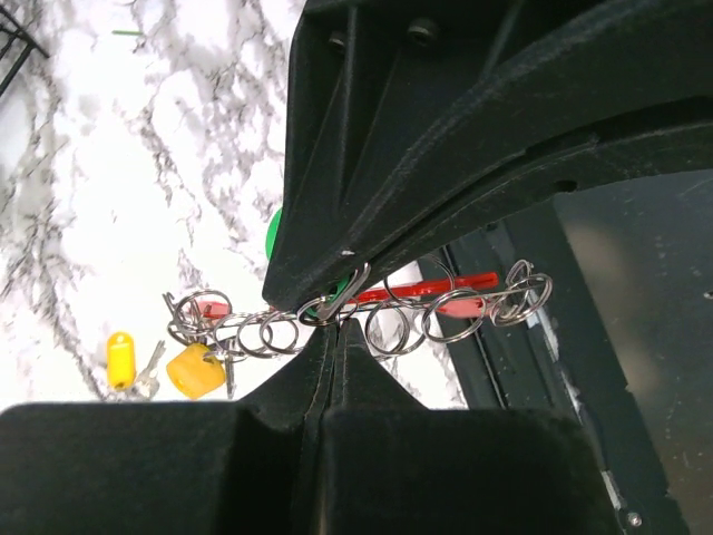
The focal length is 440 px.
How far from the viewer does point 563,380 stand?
1.376 feet

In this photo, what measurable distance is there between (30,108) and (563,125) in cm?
49.4

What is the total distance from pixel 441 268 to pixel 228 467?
0.404 metres

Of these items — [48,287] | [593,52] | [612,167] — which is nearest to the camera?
[593,52]

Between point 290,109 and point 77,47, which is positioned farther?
point 77,47

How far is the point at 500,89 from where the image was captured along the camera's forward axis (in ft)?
0.213

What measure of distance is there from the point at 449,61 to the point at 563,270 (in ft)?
1.311

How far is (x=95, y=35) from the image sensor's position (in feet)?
1.392

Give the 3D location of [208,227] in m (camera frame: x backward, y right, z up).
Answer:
(-0.405, -0.140, 0.042)

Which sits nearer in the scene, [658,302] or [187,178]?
[187,178]

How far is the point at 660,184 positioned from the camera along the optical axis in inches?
18.54

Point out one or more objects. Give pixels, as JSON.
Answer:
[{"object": "green key", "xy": [273, 233]}, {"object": "keyring", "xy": [446, 292]}]

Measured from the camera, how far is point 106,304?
15.05 inches

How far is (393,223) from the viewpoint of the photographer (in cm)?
9.5

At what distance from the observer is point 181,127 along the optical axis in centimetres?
41.9

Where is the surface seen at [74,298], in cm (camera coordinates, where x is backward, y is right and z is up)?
(-38.0, -25.1, -2.2)

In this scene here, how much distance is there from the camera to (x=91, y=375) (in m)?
0.371

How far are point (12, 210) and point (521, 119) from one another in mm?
463
